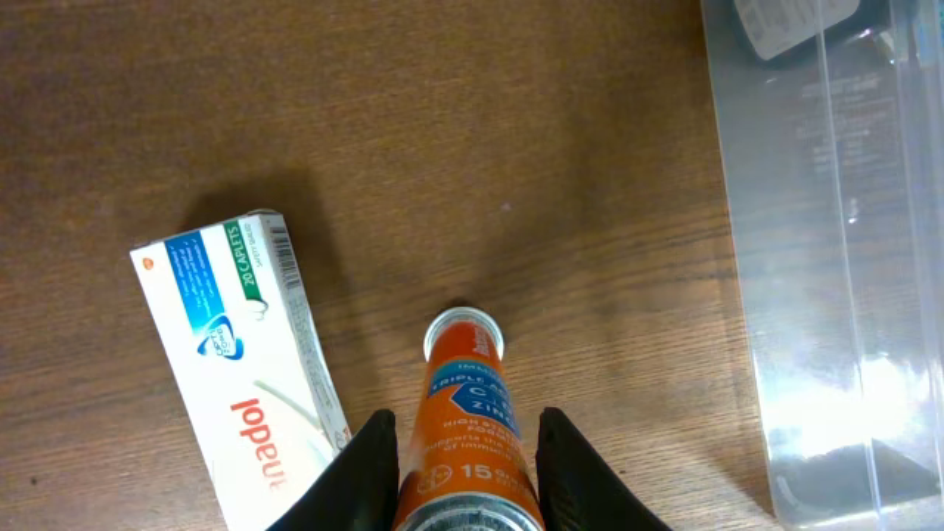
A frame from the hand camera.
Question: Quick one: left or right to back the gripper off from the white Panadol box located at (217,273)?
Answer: right

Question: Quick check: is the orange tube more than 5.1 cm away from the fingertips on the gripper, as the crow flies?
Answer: no

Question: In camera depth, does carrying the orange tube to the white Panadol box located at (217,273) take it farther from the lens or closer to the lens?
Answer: farther

